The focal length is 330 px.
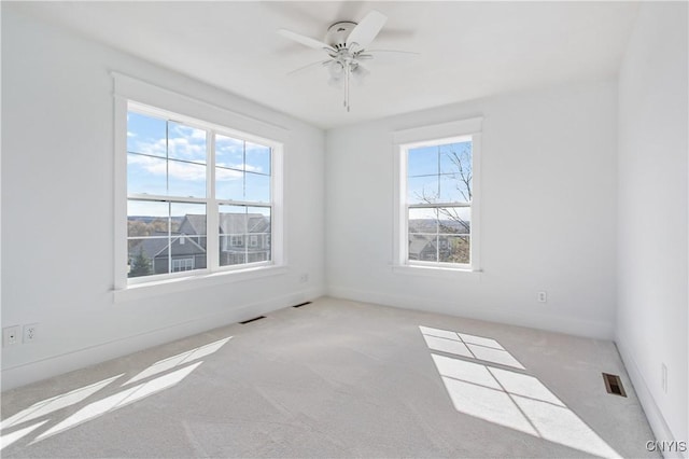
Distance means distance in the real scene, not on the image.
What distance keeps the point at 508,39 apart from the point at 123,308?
3.76 metres

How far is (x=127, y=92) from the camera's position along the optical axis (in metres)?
2.79

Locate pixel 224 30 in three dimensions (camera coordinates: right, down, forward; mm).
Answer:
(-881, -1458, 2453)

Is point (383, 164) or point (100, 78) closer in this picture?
point (100, 78)

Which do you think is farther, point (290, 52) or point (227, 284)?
point (227, 284)

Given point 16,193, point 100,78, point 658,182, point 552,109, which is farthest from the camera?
point 552,109

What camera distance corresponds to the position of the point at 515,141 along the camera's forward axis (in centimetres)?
363

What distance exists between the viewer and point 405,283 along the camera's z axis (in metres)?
4.38

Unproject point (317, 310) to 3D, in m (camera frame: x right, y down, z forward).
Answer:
(-0.35, 1.02, 4.21)

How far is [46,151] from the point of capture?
2.38 meters

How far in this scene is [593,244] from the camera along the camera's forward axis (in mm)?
3256

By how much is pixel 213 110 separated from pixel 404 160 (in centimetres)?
240

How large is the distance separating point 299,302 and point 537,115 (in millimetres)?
3591

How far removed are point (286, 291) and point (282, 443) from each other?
279 centimetres

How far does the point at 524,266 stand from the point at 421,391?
82.8 inches

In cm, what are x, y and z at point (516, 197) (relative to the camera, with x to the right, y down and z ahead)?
(187, -35, 363)

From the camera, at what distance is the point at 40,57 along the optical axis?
2350 mm

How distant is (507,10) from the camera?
7.25 ft

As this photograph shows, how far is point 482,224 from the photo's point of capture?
12.5ft

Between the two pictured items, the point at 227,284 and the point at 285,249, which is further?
the point at 285,249

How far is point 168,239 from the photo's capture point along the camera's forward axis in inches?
127

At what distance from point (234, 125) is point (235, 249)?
4.59 feet

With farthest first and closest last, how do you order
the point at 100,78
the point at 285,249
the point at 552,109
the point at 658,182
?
the point at 285,249 → the point at 552,109 → the point at 100,78 → the point at 658,182
